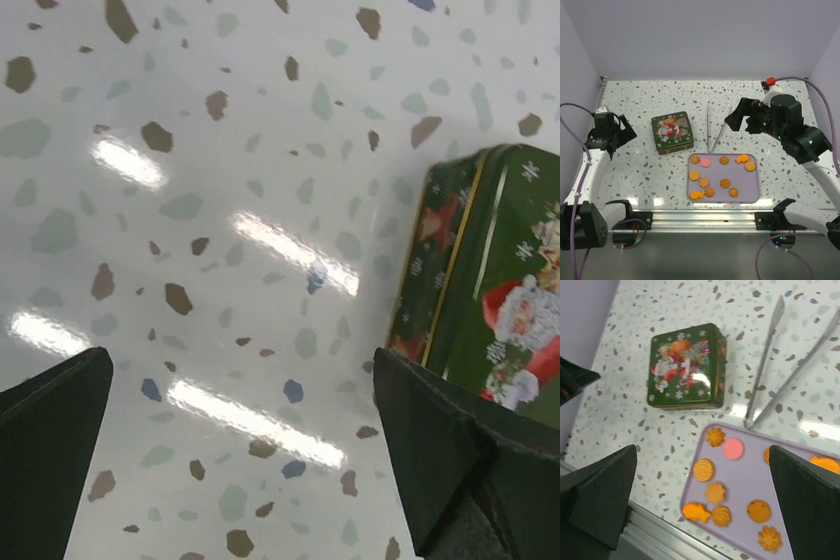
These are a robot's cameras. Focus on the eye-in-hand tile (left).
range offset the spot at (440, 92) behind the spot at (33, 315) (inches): 2
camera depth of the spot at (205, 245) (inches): 10
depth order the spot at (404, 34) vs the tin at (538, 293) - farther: spot at (404, 34)
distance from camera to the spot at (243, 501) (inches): 11
